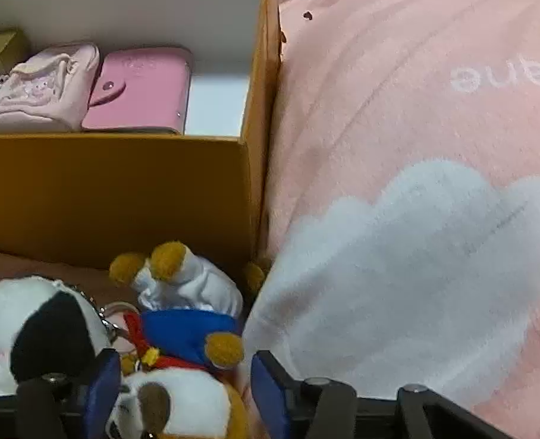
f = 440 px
**Distance between the surface at [77, 203] and the surface at [299, 211] please
(A) 61 millimetres
(B) 188 millimetres
(C) 35 millimetres
(D) 107 millimetres**
D

**Distance between the surface at [215, 254] and the surface at [391, 19] please
(A) 84 millimetres
(B) 175 millimetres**
B

**Distance between the surface at [34, 137] and the surface at [539, 414] please
(A) 212 millimetres
(B) 108 millimetres**
A

